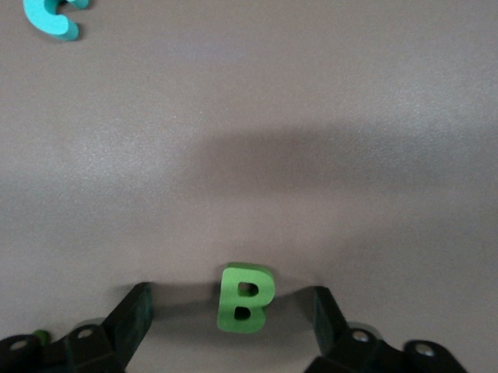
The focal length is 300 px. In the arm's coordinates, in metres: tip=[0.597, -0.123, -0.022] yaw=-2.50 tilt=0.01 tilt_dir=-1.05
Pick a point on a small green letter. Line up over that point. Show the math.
Small green letter: pixel (247, 284)
Spot straight below the gripper: (232, 303)
Error right in the picture: about 0.009 m
Error up in the picture: about 0.018 m
Picture right, in the arm's axes = (cos(yaw), sin(yaw)) = (cos(-2.50), sin(-2.50)) = (-0.801, -0.598)
Picture up, in the arm's axes = (-sin(yaw), cos(yaw)) = (0.598, -0.801)
Move = error right * picture right + error up * picture up = 0.009 * (-0.801, -0.598) + 0.018 * (0.598, -0.801) = (0.004, -0.020) m
Goal = tip + move = (0.597, -0.123) + (0.004, -0.020) = (0.601, -0.143) m
Length of the move = sqrt(0.004^2 + (-0.020)^2) = 0.02040 m
Lined up to begin with (within 0.02 m)? 0.02040 >= 0.02, so no
